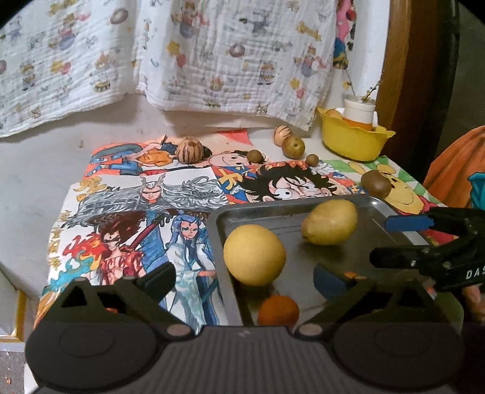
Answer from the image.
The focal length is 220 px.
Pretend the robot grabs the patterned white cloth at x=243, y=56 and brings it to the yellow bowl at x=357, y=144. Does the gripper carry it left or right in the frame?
Right.
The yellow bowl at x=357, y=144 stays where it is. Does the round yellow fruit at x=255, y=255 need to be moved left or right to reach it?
Right.
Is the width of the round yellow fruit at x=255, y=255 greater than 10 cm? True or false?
False.
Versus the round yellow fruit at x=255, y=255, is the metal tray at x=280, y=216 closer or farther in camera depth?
Farther.
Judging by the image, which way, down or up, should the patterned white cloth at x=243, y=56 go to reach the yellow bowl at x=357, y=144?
Down.
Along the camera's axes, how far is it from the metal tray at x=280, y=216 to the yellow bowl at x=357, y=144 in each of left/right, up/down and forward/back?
22.2 cm right, 16.7 cm up, 16.6 cm forward.
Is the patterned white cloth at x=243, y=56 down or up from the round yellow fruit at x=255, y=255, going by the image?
Up.
